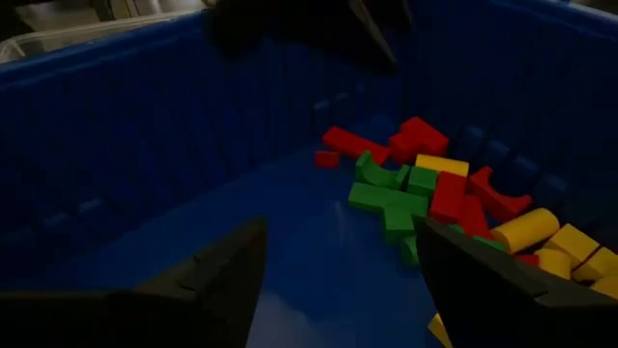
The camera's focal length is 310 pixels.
<question>In the camera image, which way should you not move to go from the long red block @ 342,140 toward the yellow block @ 533,227, right or left?</question>
<answer>left</answer>
<question>Would light from a torch held at the yellow block @ 533,227 have to travel right or left across the picture to reach the long red block @ 342,140?</question>
<answer>left</answer>
<question>Reading the photo as a north-up map, which of the yellow block @ 533,227 or the long red block @ 342,140 would you reach first when walking in from its northern edge?</question>
<answer>the long red block</answer>
<question>Sweeping your gaze up the frame from its lower edge, which would you notice first, the long red block @ 342,140 or the yellow block @ 533,227?</question>
<answer>the yellow block</answer>
